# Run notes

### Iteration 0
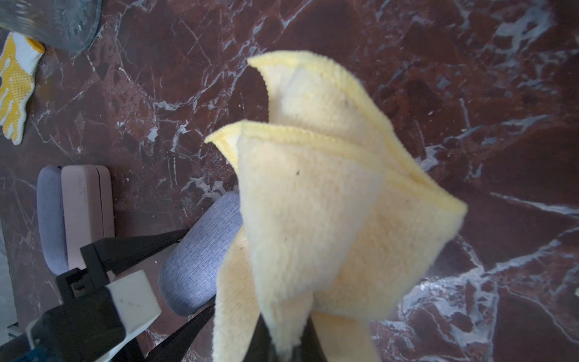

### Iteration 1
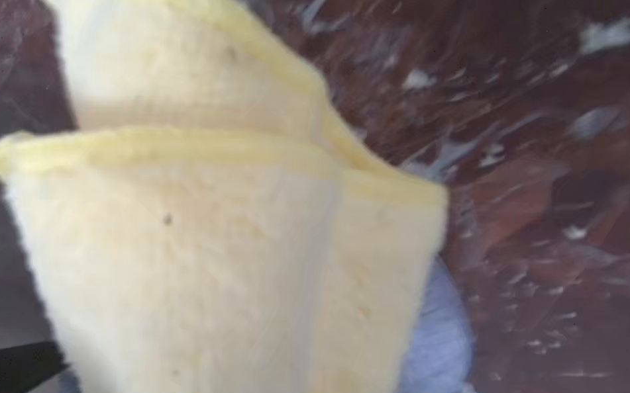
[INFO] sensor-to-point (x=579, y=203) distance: 16 centimetres
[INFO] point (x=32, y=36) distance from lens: 17 centimetres
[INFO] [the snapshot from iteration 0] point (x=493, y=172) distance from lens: 14 centimetres
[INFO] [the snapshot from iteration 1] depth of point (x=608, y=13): 16 centimetres
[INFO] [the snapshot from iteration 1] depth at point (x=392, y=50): 16 centimetres
